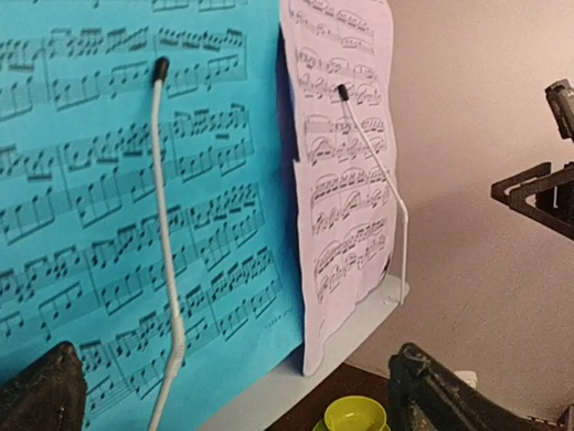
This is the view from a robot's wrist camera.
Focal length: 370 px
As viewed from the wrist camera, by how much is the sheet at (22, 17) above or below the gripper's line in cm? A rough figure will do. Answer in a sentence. On the wrist cam picture, the sheet at (22, 17) is away from where the fingers aim, vertically, by 9 cm up.
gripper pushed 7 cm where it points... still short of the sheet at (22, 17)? No.
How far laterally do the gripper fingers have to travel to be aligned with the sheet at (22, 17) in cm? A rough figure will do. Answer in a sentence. I need to move sideways to line up with the sheet at (22, 17), and the move is 7 cm left.
